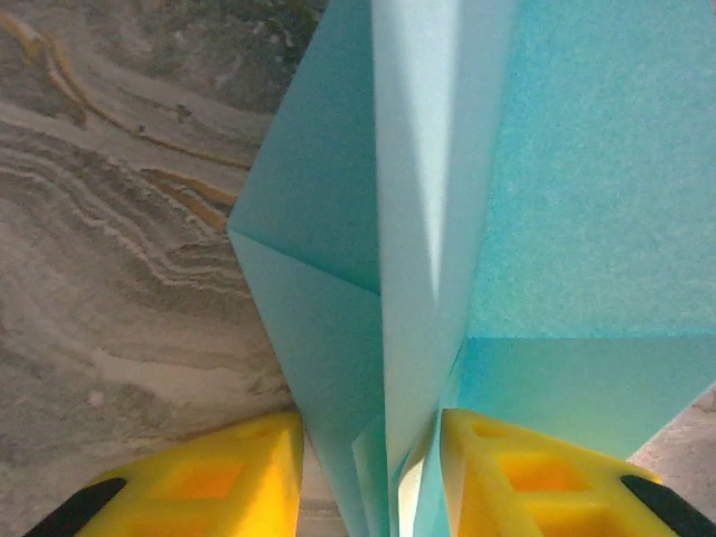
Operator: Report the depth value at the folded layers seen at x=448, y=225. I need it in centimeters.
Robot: The camera is 7.4 cm from the folded layers seen at x=448, y=225.
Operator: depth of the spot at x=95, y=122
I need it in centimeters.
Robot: I'd estimate 6.5 cm.
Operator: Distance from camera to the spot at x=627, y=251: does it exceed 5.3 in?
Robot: Nope.
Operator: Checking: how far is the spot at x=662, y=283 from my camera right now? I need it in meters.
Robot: Approximately 0.097 m.
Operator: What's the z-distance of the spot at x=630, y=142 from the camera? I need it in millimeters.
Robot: The camera is 91 mm from the spot at x=630, y=142.
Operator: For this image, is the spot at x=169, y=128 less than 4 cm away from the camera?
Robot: Nope.
